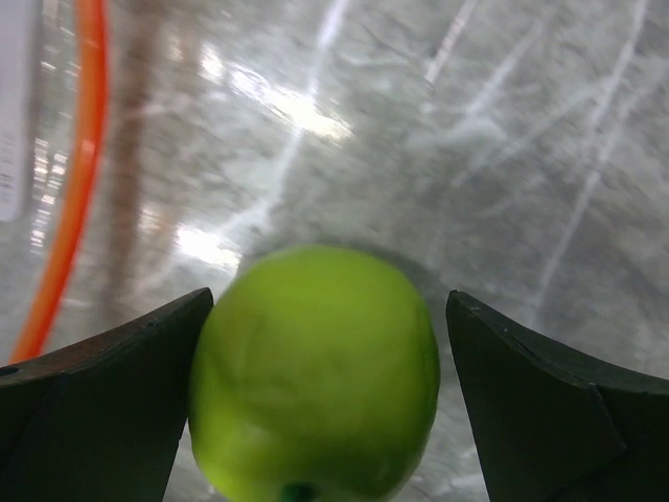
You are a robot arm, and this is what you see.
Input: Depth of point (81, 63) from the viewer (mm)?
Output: 155 millimetres
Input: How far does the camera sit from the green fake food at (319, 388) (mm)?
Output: 102 millimetres
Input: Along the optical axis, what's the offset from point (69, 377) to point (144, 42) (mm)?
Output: 79 millimetres
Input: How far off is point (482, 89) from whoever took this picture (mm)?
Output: 145 millimetres
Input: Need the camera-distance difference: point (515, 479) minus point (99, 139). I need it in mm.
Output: -68 millimetres
